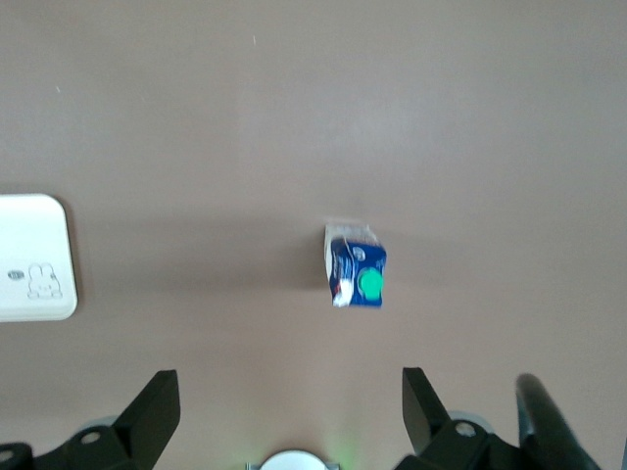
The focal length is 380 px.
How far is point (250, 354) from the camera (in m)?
0.704
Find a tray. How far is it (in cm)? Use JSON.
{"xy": [33, 258], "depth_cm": 64.7}
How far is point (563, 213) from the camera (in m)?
0.666
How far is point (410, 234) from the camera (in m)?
0.667
